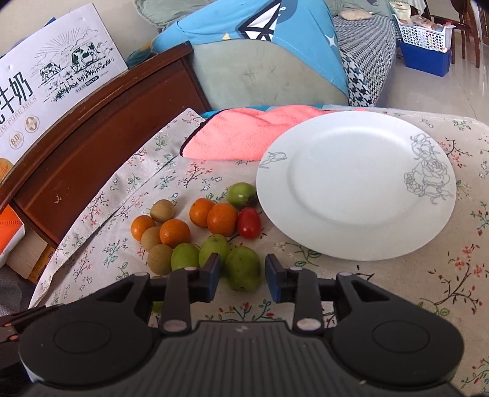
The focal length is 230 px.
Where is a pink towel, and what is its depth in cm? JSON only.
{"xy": [235, 134], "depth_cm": 31.0}
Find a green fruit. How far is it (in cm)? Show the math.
Location: (241, 194)
Opposite edges: (227, 199), (256, 191)
Span in pixels = √((256 - 227)² + (199 - 191)²) = 30 px
Actual span ≈ 3.1 cm
Distance = focal length × actual span / span in pixels = 230 × 3.1 / 30 = 23.8 cm
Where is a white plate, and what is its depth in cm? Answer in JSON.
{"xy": [352, 185], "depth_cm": 19.6}
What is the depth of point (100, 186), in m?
0.355
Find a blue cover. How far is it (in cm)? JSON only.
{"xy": [301, 27], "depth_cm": 26.3}
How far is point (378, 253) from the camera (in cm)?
13.7
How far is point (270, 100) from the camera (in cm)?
41.5
